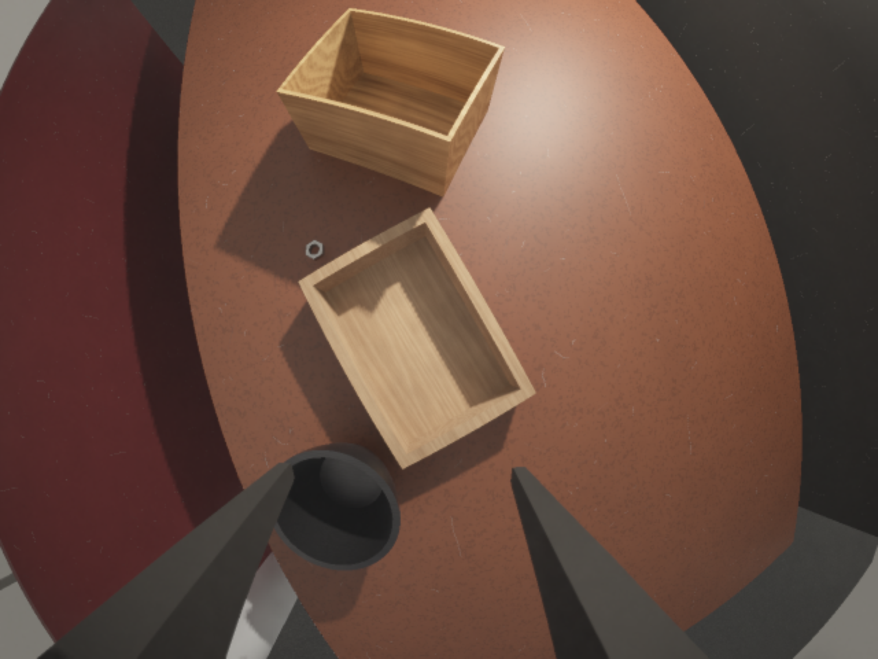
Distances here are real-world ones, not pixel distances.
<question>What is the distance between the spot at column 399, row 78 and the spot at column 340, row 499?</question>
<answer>Roughly 35.7 centimetres</answer>
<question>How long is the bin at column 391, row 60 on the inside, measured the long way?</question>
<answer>Roughly 11.9 centimetres</answer>
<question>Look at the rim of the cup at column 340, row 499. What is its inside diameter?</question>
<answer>Roughly 7.6 centimetres</answer>
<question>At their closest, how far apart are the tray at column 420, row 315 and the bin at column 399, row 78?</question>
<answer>Roughly 2.6 centimetres</answer>
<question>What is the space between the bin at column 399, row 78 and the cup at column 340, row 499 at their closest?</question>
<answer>Roughly 18.6 centimetres</answer>
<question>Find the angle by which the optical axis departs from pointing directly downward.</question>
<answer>Roughly 3 degrees</answer>
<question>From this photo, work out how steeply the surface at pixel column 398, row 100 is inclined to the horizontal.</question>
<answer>Roughly 0 degrees</answer>
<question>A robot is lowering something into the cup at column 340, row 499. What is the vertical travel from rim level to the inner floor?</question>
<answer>Roughly 6.2 centimetres</answer>
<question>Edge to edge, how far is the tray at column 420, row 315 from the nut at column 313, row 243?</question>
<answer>Roughly 1.9 centimetres</answer>
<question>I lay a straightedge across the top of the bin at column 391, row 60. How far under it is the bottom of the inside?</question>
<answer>Roughly 7.8 centimetres</answer>
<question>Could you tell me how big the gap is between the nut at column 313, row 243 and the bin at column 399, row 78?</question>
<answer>Roughly 7.2 centimetres</answer>
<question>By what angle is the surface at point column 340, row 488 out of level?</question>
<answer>Roughly 0 degrees</answer>
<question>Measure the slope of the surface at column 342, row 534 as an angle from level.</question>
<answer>Roughly 77 degrees</answer>
